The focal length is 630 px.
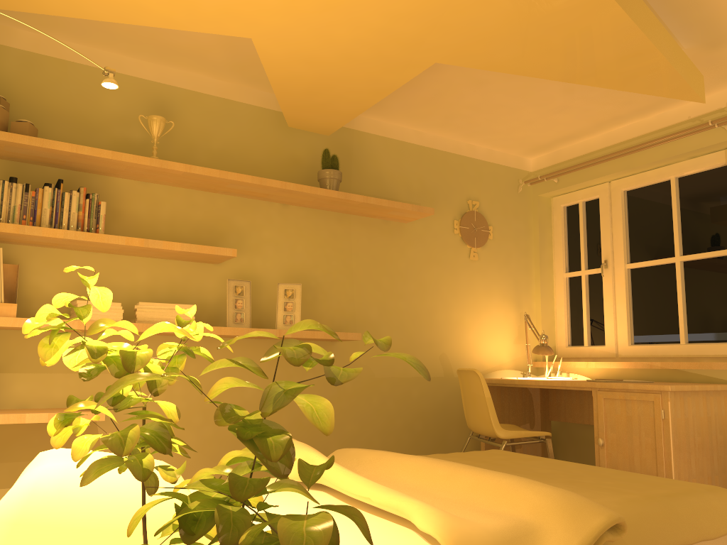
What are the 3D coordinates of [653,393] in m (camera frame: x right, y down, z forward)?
(1.44, 0.60, 3.13)

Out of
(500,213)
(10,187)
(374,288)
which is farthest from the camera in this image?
(500,213)

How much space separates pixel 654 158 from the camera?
4.00 m

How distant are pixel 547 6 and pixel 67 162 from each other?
7.38ft

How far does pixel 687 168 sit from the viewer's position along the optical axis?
3.94 metres

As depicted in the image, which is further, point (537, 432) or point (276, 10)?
point (537, 432)

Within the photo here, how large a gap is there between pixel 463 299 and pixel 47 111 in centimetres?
276

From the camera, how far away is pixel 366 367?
12.8 feet

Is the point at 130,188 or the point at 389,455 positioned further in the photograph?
the point at 130,188

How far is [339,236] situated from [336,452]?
5.53 ft

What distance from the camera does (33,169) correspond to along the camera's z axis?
9.97ft

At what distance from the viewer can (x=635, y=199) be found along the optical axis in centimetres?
427

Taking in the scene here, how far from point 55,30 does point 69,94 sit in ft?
0.99

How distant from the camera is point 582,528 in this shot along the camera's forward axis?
1.48 meters

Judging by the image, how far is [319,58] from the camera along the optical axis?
2821 millimetres

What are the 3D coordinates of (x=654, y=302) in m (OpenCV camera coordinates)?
(1.89, 0.20, 4.08)

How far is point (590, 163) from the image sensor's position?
443 centimetres

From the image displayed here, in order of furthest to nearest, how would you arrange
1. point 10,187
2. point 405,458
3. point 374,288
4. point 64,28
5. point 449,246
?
point 449,246
point 374,288
point 64,28
point 10,187
point 405,458

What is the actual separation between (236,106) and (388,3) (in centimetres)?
151

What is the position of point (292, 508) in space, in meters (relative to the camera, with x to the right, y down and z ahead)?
(-0.20, 0.68, 1.81)

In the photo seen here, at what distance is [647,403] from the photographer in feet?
10.3

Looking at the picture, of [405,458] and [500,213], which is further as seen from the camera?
[500,213]

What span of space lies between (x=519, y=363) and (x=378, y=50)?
8.80 feet
